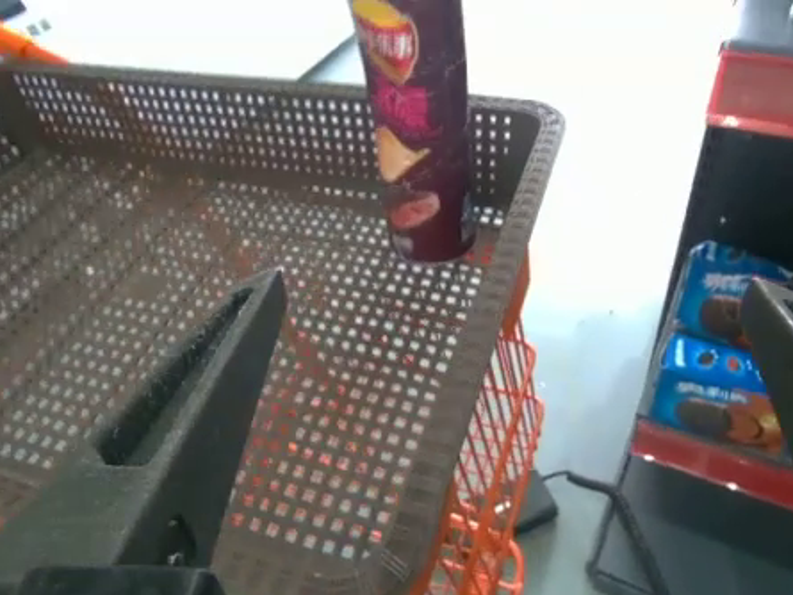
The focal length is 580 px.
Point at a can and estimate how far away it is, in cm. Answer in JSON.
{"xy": [419, 132], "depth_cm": 33.3}
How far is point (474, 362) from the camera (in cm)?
28.5
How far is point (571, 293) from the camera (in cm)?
158.2
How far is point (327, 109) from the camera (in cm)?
46.1
